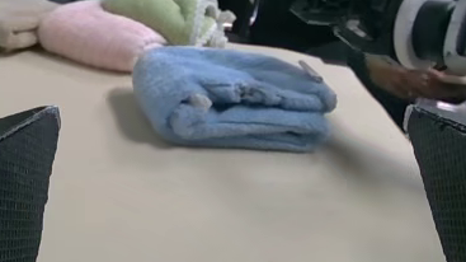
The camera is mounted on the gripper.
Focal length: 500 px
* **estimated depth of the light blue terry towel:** 36.1 cm
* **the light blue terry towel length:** 15.8 cm
